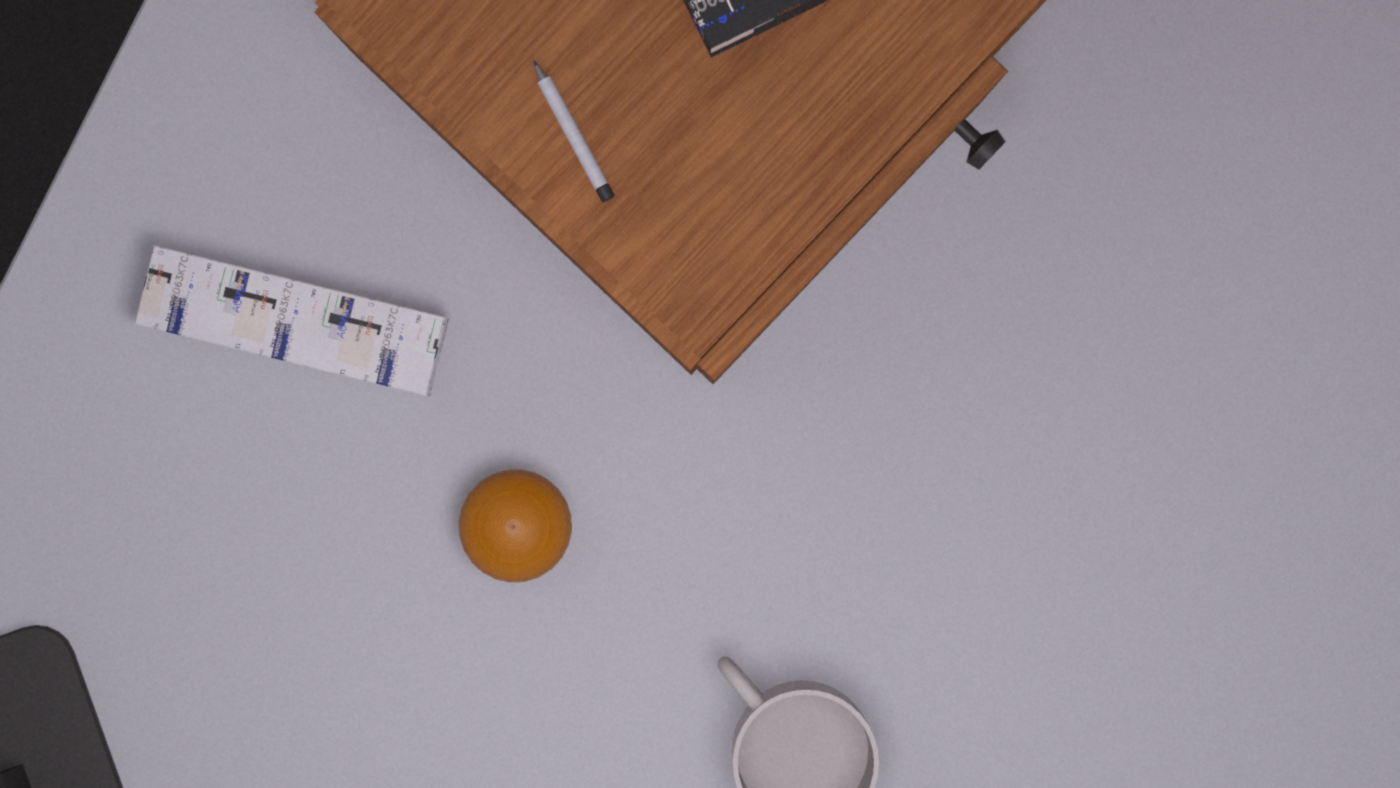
what is distance of point (x=1140, y=393) to the camera
[metres] Tell me briefly.
Estimated at 2.62 m.
Has point (x=481, y=567) got more than 6 m of space between it and the camera?
nope
Work out how far the pen at (x=573, y=135) is from the camera's viewpoint. [metres] Answer in a sentence.
It's about 2.34 m away.
Give me the depth of the mug at (x=799, y=736). [metres] Tell me briefly.
Close to 2.62 m.
Checking: how far is the box at (x=291, y=321) from my camera right now in metres? Answer in a sentence.
The depth is 2.58 m.
What's the distance from my viewpoint to point (x=173, y=427) in metres? Tell me briefly.
2.62 m.
Tell me the distance from the viewpoint to point (x=245, y=337). [metres] Tell me briefly.
2.58 m or so.
Please compute the straight-line distance between the mug at (x=799, y=736) and the pen at (x=573, y=135). [metres] Tell me briefly.
~0.48 m
